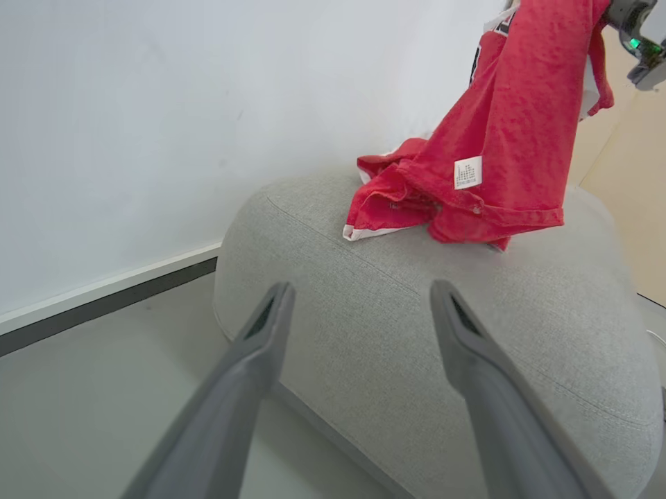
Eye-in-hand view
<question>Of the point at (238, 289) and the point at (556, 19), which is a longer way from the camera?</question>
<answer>The point at (238, 289).</answer>
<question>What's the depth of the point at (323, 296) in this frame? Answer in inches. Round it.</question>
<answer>15 inches.</answer>
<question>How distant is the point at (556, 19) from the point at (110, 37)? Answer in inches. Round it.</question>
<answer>18 inches.</answer>
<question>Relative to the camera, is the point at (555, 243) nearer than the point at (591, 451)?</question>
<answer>No.</answer>
